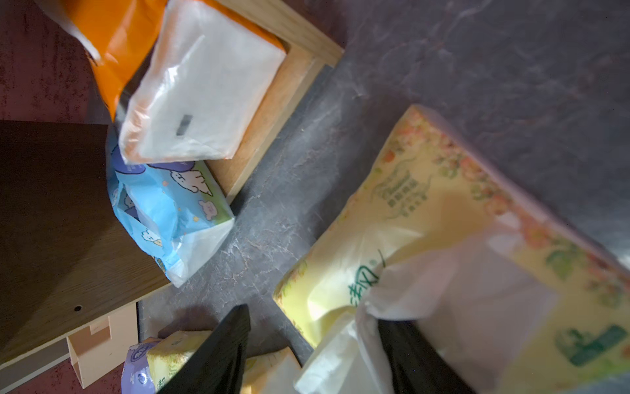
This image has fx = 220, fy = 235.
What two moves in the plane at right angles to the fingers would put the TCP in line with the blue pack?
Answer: Left by 10.7 centimeters and up by 1.8 centimeters
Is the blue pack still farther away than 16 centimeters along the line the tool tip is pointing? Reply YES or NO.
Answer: NO
